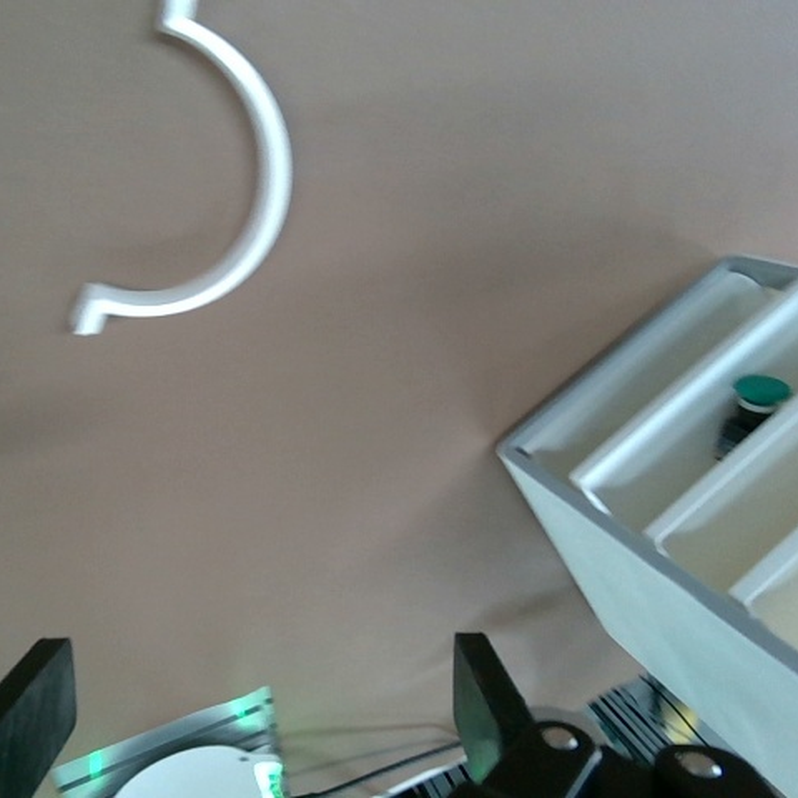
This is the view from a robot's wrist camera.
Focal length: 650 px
distance from fingertips to the curved white clip? Use centimetres. Answer in a sentence.
The curved white clip sits 26.7 cm from the gripper's fingertips.

